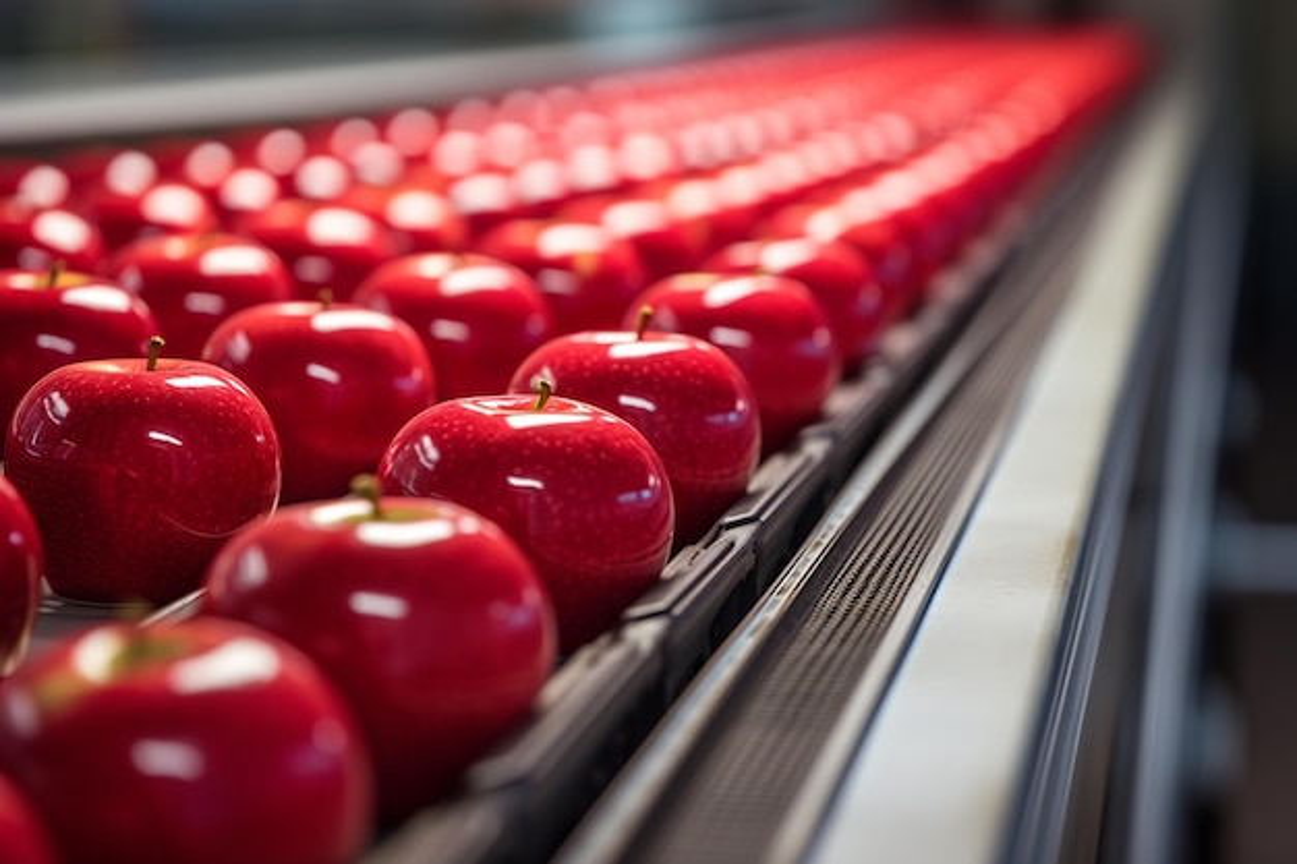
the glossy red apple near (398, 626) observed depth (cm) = 65.8
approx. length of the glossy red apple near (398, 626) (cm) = 7.3
